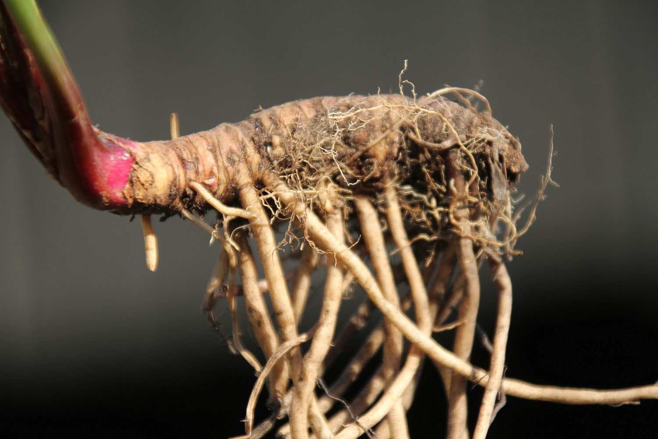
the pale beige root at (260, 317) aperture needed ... 0.003 meters.
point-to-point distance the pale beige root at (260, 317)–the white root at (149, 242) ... 0.021 meters.
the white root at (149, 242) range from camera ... 0.115 meters.
